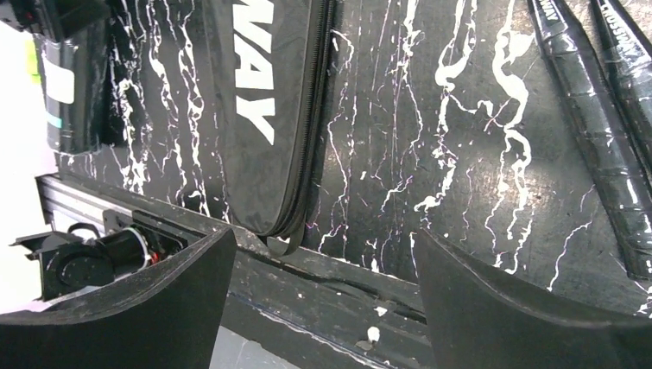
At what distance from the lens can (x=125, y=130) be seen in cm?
51.7

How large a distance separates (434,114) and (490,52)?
5.7 cm

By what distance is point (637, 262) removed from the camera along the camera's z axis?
0.222m

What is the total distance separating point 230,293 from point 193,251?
1.267ft

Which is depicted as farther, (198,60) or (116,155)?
(116,155)

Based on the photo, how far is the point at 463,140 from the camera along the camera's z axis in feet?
0.916

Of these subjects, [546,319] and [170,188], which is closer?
[546,319]

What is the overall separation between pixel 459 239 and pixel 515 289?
22.2 cm

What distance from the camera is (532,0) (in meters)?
0.219

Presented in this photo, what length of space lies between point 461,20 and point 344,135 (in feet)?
0.421

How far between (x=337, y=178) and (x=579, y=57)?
0.203 metres

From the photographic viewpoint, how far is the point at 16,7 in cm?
36.3

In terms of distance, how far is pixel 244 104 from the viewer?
378 mm

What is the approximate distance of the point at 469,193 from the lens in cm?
28.5

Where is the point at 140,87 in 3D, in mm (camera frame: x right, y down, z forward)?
(-238, -124, 478)

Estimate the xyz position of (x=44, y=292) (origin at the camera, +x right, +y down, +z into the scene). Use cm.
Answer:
(-31.7, 12.1, 41.5)

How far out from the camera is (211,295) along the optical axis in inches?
4.76

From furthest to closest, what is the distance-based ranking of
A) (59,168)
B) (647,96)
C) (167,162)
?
1. (59,168)
2. (167,162)
3. (647,96)

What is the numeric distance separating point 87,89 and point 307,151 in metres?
0.340

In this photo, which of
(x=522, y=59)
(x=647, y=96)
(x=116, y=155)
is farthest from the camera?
(x=116, y=155)

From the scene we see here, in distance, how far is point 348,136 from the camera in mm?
331

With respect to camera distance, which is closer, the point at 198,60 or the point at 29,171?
the point at 198,60

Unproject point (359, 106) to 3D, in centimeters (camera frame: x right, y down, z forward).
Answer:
(2.9, -6.6, 31.9)
